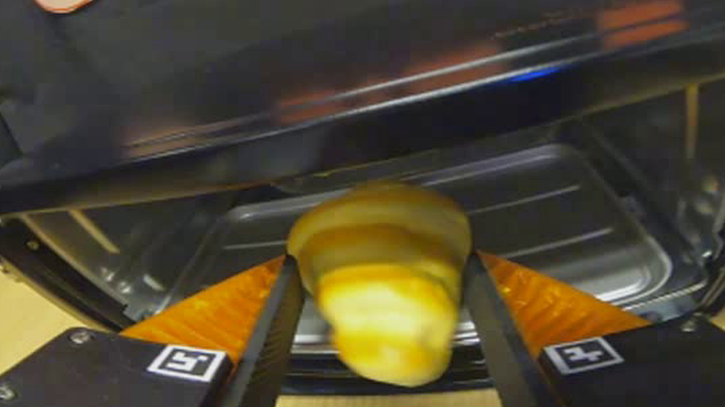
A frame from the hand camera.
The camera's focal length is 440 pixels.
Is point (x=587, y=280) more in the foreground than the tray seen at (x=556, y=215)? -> yes
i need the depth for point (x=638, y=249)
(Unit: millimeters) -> I'd say 161mm.
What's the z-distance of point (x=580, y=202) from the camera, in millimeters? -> It's about 201mm away.
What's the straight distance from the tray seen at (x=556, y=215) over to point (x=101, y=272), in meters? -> They're about 0.231m apart.
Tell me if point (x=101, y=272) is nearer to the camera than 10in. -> yes
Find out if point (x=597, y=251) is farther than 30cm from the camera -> no
